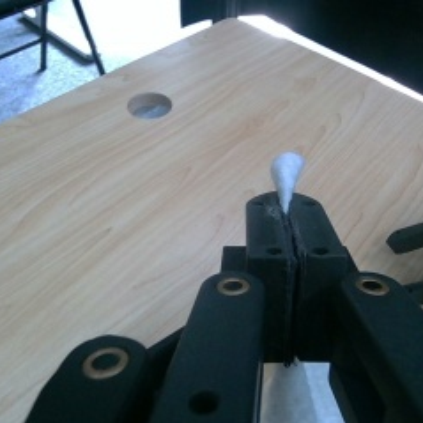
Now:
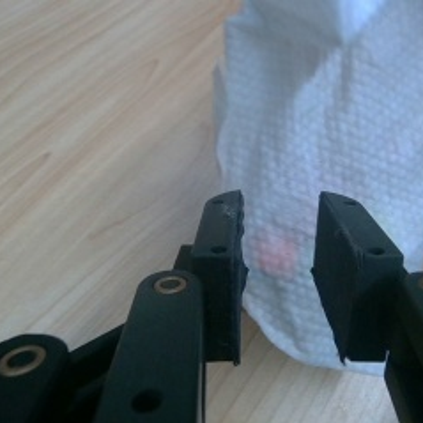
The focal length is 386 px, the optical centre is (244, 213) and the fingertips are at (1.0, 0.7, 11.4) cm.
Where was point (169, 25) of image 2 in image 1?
[201, 143]
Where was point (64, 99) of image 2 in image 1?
[124, 191]
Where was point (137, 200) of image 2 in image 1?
[168, 265]
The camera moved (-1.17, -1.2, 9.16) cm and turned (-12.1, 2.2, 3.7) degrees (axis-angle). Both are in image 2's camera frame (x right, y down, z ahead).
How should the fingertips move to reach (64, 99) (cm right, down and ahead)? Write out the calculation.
Match in image 1: (124, 191)
Lens distortion: small
With the camera's turn undone = (124, 191) rotated by (12.1, -2.2, -3.7) degrees = (99, 115)
Shift in x = 99 − 64 = 35 px
Pixels from centre = 99 − 244 = -145 px
Depth = (focal length × move right − pixels from centre × move ahead) ÷ shift = (386 × (-1.17) − (-145) × 9.16) ÷ 35 = (-451.62 − (-1328.2)) ÷ 35 = 876.58 ÷ 35 = 25.0 cm
Right of the camera = (x − centre x) × depth ÷ focal length = (64 − 244) × 25.0 ÷ 386 = -11.7 cm
Down from the camera = (y − centre y) × depth ÷ focal length = (99 − 213) × 25.0 ÷ 386 = -7.4 cm
From the fingertips = (right, down, depth) − fingertips = (-11.7, -7.4, 25.0) − (1.0, 0.7, 11.4) = (-12.7, -8.1, 13.6) cm
Is that point where the fingertips would close? no
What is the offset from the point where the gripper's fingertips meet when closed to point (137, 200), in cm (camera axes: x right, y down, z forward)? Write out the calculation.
Match in image 1: (168, 265)
Lens distortion: small
With the camera's turn undone = (168, 265) rotated by (12.1, -2.2, -3.7) degrees = (154, 189)
Shift in x = 154 − 137 = 17 px
Pixels from centre = 154 − 244 = -90 px
Depth = (focal length × move right − pixels from centre × move ahead) ÷ shift = (386 × (-1.17) − (-90) × 9.16) ÷ 17 = (-451.62 − (-824.4)) ÷ 17 = 372.78 ÷ 17 = 21.9 cm
Right of the camera = (x − centre x) × depth ÷ focal length = (137 − 244) × 21.9 ÷ 386 = -6.1 cm
Down from the camera = (y − centre y) × depth ÷ focal length = (200 − 213) × 21.9 ÷ 386 = -0.7 cm
From the fingertips = (right, down, depth) − fingertips = (-6.1, -0.7, 21.9) − (1.0, 0.7, 11.4) = (-7.1, -1.4, 10.5) cm
Is that point where the fingertips would close? no
